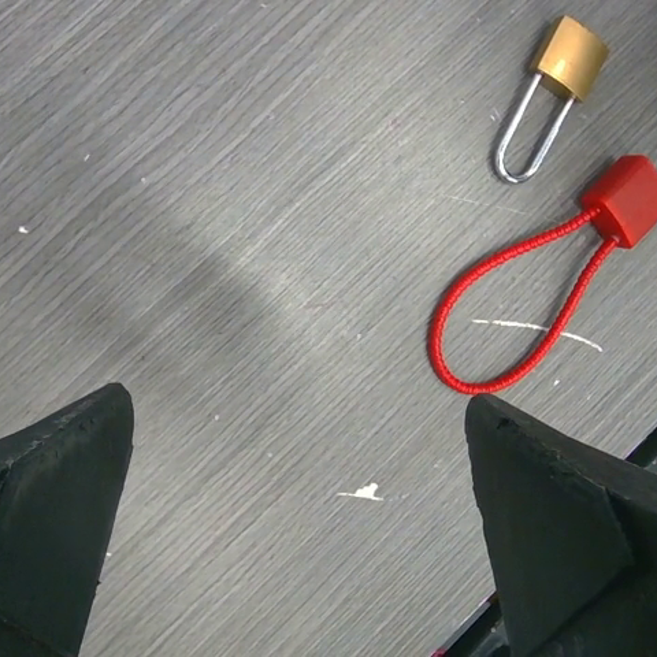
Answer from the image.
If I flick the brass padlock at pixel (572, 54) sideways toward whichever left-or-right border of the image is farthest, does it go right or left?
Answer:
left
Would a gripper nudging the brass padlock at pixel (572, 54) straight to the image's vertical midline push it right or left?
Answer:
left
